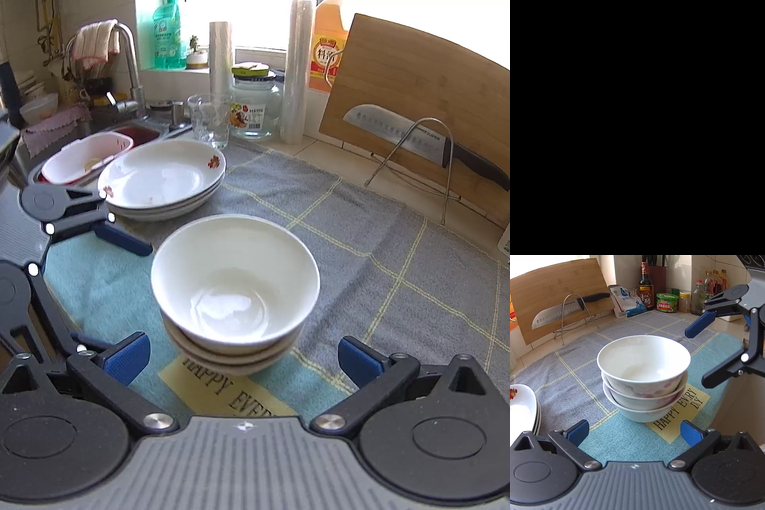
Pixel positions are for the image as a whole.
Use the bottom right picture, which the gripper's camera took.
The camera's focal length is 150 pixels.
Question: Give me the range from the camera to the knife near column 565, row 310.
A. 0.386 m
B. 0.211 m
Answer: A

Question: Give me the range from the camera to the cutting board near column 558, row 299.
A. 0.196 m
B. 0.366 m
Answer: B

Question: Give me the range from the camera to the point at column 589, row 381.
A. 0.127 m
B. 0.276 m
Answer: B

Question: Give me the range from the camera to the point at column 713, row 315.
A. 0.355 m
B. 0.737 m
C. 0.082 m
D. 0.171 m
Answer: D

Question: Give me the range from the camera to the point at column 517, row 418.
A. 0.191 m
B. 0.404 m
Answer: A

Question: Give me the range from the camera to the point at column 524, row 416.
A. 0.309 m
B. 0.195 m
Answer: B

